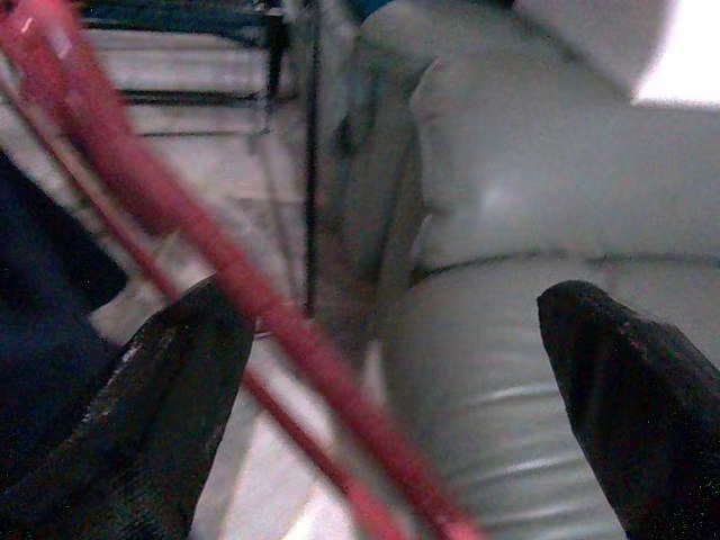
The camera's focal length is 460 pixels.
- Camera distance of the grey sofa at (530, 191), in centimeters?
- Approximately 47.0cm.
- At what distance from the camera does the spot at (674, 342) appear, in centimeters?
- It's 7.0cm away.
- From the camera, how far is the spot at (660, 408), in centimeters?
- I'd estimate 6.5cm.
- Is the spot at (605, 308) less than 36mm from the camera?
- No.
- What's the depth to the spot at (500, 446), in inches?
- The camera is 15.9in from the spot at (500, 446).
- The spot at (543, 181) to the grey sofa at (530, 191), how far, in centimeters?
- Looks like 1.9cm.
